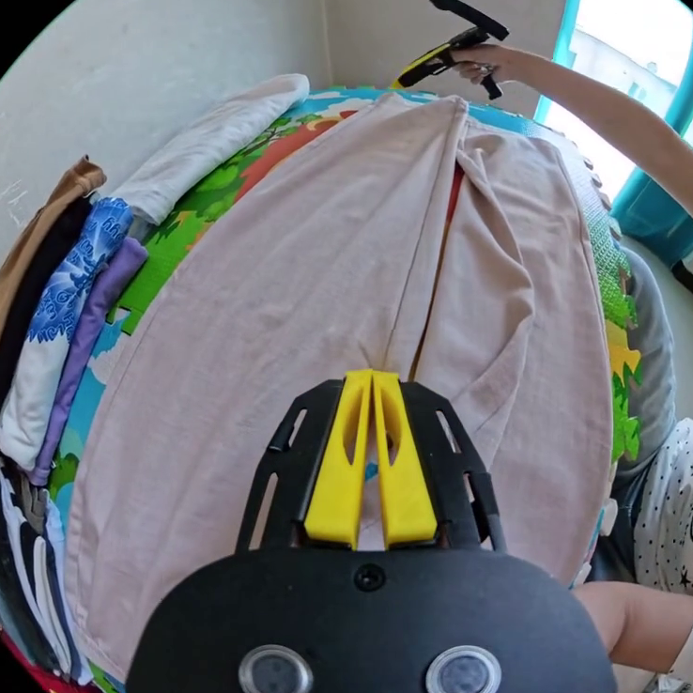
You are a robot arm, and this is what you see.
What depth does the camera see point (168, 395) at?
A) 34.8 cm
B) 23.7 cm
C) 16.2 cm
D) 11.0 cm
B

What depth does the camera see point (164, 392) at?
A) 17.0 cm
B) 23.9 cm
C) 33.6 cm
B

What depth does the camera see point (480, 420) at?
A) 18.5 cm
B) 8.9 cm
A

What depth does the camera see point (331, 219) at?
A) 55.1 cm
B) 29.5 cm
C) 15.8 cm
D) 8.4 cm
B

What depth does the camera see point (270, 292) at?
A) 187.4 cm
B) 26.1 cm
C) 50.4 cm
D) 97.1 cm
B

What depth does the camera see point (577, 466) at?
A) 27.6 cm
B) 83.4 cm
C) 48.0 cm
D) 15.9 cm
D

